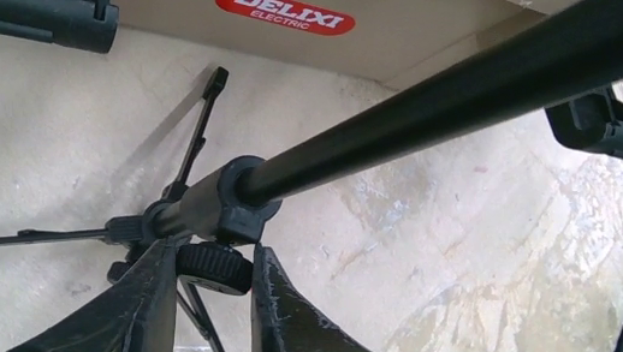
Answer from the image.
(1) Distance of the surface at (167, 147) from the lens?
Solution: It's about 291 millimetres away.
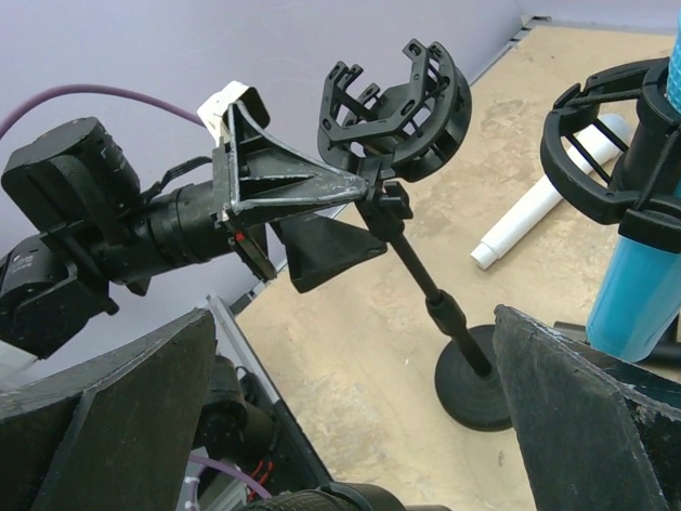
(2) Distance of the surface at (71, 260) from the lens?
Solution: It's about 327 millimetres away.
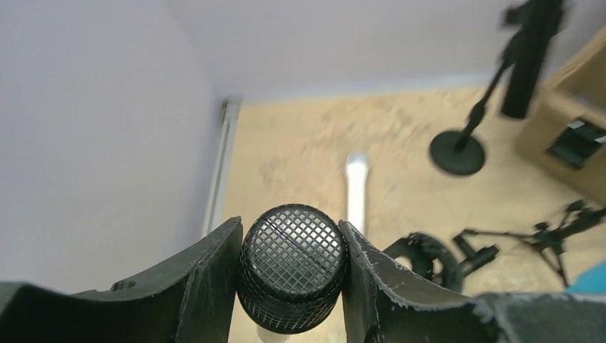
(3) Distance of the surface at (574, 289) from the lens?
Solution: It's about 483 millimetres away.
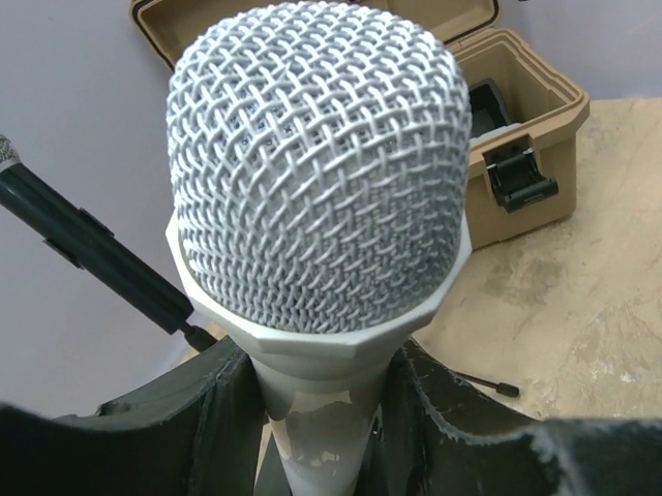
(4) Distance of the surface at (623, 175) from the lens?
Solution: It's about 568 millimetres away.
